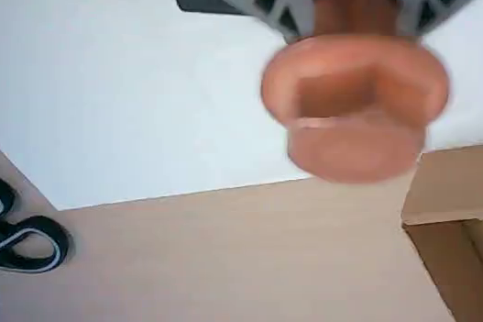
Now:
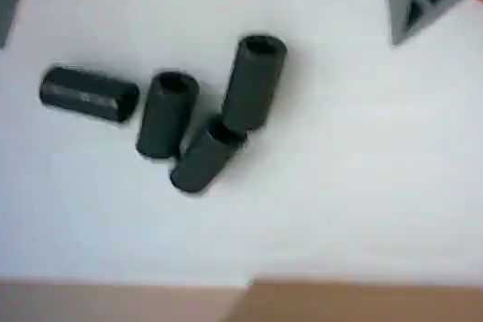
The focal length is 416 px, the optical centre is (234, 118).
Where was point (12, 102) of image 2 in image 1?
out of view
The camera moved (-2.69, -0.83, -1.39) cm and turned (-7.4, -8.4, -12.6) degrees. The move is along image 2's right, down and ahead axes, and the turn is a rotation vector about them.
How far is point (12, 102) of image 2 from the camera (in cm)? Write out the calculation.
In image 1: out of view, so can't triangulate
Depth ~ 24.5 cm
